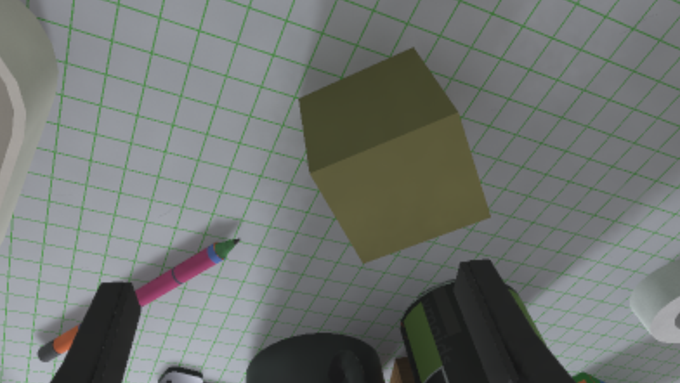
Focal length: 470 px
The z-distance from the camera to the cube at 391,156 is 15.3 cm.
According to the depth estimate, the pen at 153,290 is 24.2 cm from the camera.
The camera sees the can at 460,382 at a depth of 24.1 cm.
